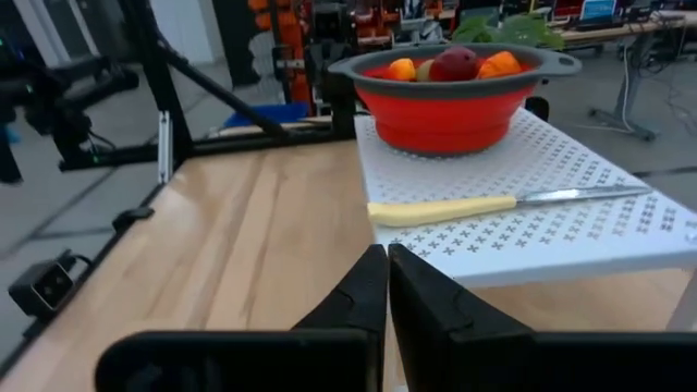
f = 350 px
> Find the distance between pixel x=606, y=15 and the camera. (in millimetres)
2428mm, roughly.
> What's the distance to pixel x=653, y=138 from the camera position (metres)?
I'd estimate 2.600m.
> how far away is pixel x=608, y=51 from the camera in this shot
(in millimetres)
Somewhere near 4907mm.
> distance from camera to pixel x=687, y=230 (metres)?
0.219m, roughly.
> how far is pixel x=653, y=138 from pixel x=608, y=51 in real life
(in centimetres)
Approximately 314.3cm.
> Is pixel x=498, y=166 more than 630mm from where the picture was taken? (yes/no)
No
